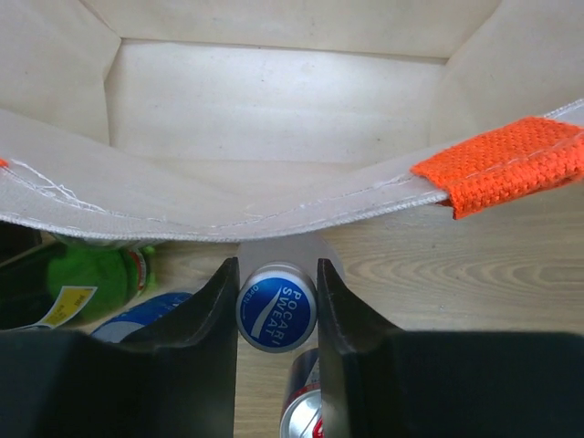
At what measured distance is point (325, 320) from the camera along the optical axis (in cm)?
8.5

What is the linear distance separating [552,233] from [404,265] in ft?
0.45

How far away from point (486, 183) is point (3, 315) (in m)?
0.24

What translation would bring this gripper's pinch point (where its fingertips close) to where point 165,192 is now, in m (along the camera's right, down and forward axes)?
(-0.054, -0.033, 0.018)

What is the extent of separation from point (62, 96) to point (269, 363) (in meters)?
0.27

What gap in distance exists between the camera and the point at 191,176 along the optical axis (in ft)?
1.11

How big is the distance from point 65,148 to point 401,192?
0.16 m

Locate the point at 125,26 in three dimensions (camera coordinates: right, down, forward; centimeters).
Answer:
(-15.2, -17.4, 31.8)

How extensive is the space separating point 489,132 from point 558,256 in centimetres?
28.9

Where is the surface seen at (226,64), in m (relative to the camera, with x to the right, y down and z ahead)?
(-0.064, -0.149, 0.338)

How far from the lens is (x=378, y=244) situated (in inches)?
12.98

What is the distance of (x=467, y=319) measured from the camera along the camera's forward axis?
32.4 cm

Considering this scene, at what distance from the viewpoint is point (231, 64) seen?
0.34 meters

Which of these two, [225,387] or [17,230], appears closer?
[225,387]

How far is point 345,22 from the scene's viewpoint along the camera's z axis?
0.29 meters

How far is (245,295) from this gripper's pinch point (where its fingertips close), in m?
0.03

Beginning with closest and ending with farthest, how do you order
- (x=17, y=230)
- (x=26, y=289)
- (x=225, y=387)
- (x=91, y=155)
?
(x=225, y=387) < (x=91, y=155) < (x=26, y=289) < (x=17, y=230)

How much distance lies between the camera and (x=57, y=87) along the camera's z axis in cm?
24.3

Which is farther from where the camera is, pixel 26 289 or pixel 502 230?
pixel 502 230

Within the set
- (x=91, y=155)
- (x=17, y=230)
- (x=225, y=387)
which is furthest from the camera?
(x=17, y=230)

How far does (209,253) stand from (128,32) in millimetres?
216

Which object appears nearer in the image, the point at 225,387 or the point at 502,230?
the point at 225,387

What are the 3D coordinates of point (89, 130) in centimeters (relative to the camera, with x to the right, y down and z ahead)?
(-16.7, -7.3, 29.0)

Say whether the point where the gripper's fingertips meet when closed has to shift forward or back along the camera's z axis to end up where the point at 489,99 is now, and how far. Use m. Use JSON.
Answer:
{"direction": "forward", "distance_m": 0.042}

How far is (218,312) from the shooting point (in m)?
0.09

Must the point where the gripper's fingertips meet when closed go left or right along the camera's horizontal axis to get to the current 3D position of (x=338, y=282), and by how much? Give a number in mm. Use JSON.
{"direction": "right", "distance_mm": 20}

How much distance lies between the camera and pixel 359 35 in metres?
0.31
